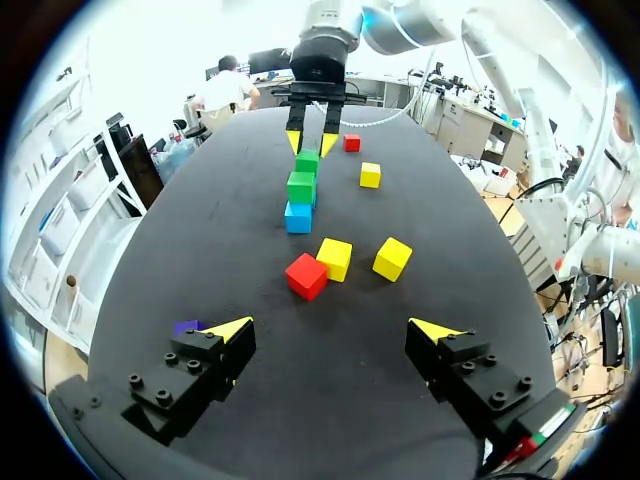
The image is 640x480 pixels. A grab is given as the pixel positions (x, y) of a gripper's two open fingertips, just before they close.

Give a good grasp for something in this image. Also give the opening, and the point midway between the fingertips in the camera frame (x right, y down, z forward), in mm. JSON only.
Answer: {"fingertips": [[354, 177], [384, 181]], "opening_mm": 51, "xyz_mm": [66, -109, 338]}

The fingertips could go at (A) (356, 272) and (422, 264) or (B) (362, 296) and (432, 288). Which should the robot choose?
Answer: A

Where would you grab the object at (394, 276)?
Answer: [[371, 253], [410, 275]]

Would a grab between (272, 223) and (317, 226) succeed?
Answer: No

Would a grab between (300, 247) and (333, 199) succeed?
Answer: No

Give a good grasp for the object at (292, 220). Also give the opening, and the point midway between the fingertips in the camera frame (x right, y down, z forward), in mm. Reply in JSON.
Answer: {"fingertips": [[280, 202], [321, 204]], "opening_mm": 53, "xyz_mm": [-36, -52, 262]}

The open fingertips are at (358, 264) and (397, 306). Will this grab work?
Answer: No

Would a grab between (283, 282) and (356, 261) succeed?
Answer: Yes

